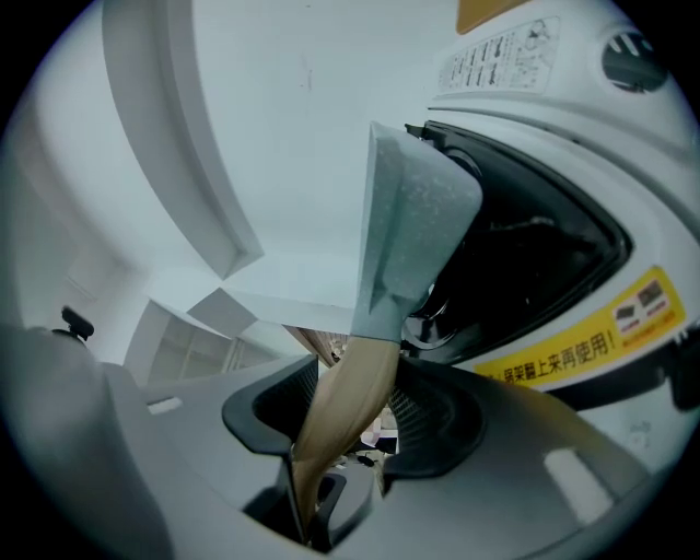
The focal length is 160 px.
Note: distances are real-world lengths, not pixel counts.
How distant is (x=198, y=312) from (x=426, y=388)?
796mm

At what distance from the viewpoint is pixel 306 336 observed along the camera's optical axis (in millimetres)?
1395

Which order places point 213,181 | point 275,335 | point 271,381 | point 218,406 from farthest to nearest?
1. point 275,335
2. point 213,181
3. point 271,381
4. point 218,406

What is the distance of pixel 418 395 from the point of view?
7.7 centimetres

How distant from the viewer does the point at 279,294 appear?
55.4 cm

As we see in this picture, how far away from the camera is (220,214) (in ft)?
1.569

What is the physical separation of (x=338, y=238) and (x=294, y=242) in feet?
0.540

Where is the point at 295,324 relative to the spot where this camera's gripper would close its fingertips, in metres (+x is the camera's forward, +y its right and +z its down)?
(0.689, -0.273, 0.181)

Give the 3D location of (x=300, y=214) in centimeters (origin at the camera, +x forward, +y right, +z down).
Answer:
(47.7, -15.6, -19.4)

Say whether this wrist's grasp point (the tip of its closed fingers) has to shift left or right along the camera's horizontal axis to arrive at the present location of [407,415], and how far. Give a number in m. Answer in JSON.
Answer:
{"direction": "right", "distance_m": 0.042}

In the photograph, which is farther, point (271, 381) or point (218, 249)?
point (218, 249)

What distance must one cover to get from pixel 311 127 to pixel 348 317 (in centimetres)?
60.2

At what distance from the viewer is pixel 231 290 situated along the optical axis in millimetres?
561

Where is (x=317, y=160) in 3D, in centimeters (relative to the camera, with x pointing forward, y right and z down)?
(34.0, -8.0, -28.0)

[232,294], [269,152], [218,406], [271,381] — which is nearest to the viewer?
[218,406]

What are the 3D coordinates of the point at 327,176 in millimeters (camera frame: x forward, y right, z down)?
(374, -59, -254)

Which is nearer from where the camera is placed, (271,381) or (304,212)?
(271,381)

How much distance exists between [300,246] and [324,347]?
4.243 feet

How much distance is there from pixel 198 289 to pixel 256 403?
0.732 metres

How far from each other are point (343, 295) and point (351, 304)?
0.134ft

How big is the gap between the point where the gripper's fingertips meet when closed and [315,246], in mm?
519

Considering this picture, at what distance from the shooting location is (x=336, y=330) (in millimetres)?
805

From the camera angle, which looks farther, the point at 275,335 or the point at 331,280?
the point at 275,335

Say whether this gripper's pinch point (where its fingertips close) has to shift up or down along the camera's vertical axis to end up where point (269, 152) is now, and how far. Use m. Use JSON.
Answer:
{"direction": "up", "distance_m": 0.363}

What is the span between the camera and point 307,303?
56.7cm

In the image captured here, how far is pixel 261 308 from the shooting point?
67.9cm

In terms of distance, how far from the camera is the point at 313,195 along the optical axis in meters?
0.419
